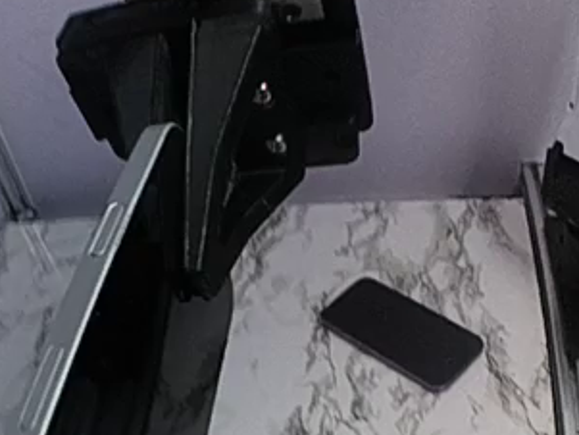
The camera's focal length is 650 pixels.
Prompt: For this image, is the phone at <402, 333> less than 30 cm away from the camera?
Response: No

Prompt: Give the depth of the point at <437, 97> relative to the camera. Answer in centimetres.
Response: Roughly 74.7 cm.

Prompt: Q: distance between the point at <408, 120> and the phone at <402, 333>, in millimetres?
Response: Roughly 301 mm.

